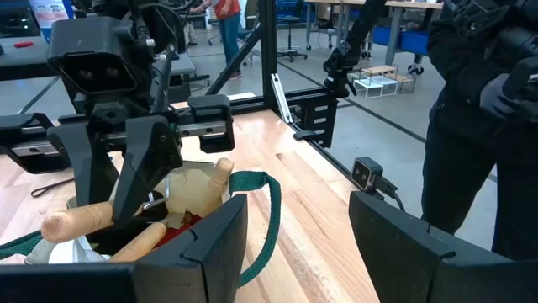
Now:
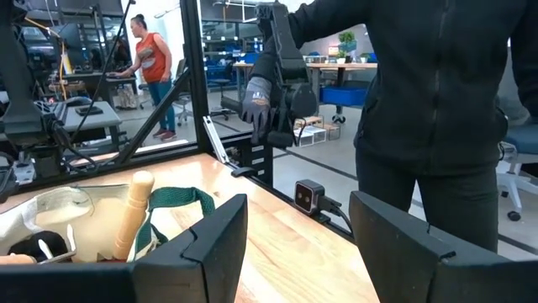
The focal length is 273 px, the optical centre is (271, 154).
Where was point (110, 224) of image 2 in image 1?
[197, 191]
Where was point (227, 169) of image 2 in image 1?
[290, 130]
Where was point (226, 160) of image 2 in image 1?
[290, 120]
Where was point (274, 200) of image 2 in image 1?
[332, 171]
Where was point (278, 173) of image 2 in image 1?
[340, 124]
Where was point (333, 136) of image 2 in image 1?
[405, 90]
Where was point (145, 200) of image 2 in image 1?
[225, 180]
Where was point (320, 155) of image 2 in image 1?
[388, 109]
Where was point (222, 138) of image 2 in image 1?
[287, 95]
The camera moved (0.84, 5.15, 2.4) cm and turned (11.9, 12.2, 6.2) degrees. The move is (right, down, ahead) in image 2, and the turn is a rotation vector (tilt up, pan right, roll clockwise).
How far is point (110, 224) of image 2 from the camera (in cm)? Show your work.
Match in image 1: (197, 191)
Lens distortion: small
With the camera's turn undone = (197, 191) rotated by (-11.9, -12.2, -6.2) degrees = (132, 270)
Parallax in y = 270 - 224 = 46 px
Pixels from centre = 270 - 154 = 116 px
Depth = (focal length × move down - pixels from centre × move ahead) / parallax = (273 × 5.15 - 116 × 2.4) / 46 = (1405.95 - 278.4) / 46 = 1127.55 / 46 = 24.5 cm
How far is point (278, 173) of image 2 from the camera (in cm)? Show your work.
Match in image 1: (340, 124)
Lens distortion: small
With the camera's turn undone = (340, 124) rotated by (-11.9, -12.2, -6.2) degrees = (280, 177)
Parallax in y = 177 - 173 = 4 px, too small to triangulate
Estimated depth ≈ 279.3 cm
